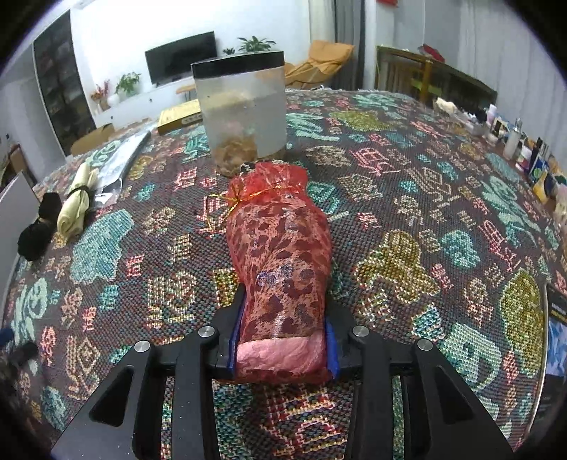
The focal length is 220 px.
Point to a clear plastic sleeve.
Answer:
(120,155)

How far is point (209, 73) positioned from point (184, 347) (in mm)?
186

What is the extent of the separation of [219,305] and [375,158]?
218mm

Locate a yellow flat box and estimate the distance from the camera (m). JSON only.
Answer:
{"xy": [178, 115], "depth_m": 0.335}

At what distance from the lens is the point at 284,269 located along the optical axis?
0.287 ft

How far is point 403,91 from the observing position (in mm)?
1538

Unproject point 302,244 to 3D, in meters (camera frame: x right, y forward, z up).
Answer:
(0.010, 0.096, -0.004)

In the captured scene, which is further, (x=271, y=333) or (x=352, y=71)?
(x=352, y=71)

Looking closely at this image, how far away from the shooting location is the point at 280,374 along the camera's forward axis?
2.59 inches

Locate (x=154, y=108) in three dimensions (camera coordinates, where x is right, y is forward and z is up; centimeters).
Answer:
(-152.2, 200.5, 152.8)

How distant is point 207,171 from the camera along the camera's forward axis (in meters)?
0.222

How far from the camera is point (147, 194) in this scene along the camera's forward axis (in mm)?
206

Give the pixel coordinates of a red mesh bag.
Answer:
(283, 248)

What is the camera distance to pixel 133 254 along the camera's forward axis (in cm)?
15.4

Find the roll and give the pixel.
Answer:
(76, 205)

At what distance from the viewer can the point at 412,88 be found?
1433 millimetres

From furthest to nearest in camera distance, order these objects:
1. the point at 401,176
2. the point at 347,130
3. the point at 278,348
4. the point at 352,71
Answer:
the point at 352,71 → the point at 347,130 → the point at 401,176 → the point at 278,348

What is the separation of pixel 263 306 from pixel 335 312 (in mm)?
31

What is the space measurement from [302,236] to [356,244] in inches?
2.52

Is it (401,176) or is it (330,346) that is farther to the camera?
(401,176)

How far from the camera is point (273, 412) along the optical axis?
0.084 m

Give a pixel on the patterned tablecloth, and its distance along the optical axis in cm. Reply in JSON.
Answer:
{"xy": [406, 219], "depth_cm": 16.2}

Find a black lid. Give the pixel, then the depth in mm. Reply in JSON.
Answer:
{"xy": [239, 65], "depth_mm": 130}
